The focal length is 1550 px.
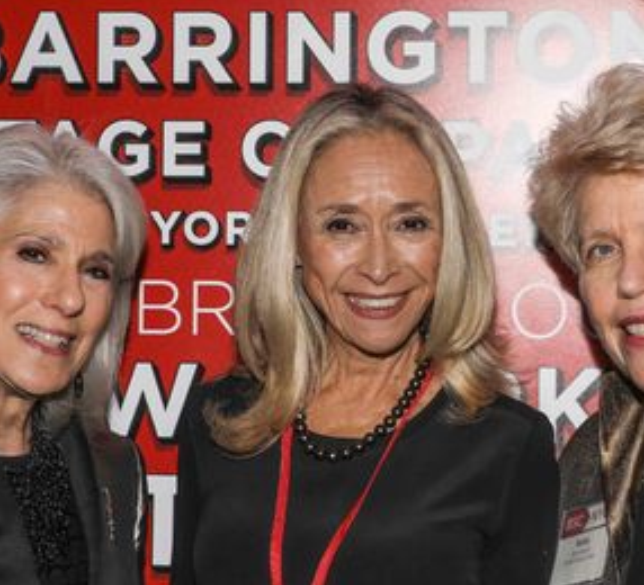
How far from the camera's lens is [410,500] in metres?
2.45

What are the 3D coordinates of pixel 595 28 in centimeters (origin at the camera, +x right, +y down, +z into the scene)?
(56, -55, 317)

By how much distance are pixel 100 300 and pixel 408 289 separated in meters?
0.51

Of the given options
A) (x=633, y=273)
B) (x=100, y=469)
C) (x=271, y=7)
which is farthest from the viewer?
(x=271, y=7)

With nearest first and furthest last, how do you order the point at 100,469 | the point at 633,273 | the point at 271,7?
the point at 633,273
the point at 100,469
the point at 271,7

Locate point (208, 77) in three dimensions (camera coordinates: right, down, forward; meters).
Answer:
(-0.24, -0.45, 3.24)

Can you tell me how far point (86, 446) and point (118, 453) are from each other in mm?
74

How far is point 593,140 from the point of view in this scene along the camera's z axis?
2.31 m

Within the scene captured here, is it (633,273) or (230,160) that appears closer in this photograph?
(633,273)

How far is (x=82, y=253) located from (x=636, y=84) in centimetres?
92

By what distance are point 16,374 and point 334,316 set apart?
522 millimetres

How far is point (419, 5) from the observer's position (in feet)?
10.5

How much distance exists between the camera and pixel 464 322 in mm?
2608

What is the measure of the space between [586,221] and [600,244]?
40mm

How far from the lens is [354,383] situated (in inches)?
104

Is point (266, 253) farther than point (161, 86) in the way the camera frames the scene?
No

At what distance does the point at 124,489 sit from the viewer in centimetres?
270

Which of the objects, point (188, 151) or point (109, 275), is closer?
point (109, 275)

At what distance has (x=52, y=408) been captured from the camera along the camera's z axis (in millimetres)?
2708

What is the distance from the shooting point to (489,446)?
249 cm

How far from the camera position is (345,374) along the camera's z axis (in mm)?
2662

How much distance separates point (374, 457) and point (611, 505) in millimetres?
380

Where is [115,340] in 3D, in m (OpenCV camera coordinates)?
(-0.36, 0.08, 2.77)
